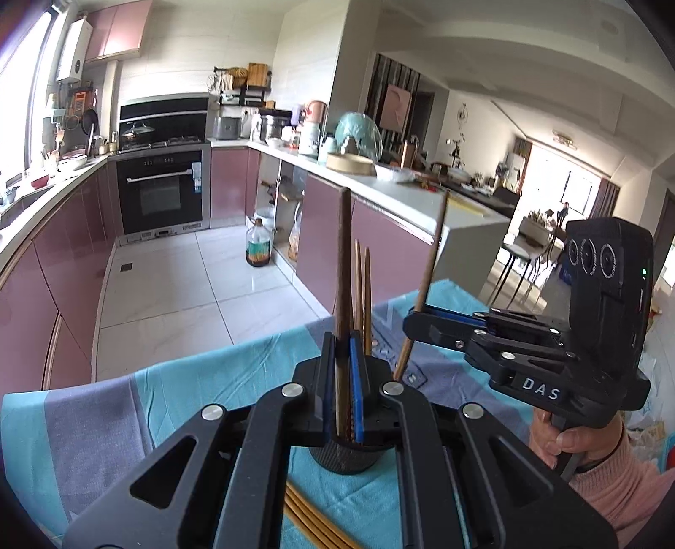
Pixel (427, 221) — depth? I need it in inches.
28.9 in
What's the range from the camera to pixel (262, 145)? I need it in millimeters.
1661 mm
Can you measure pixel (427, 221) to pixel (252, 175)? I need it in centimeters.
176.6 cm
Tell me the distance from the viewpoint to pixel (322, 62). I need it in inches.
54.9 in
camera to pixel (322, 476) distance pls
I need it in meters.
0.213 m
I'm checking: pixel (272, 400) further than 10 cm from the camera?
no
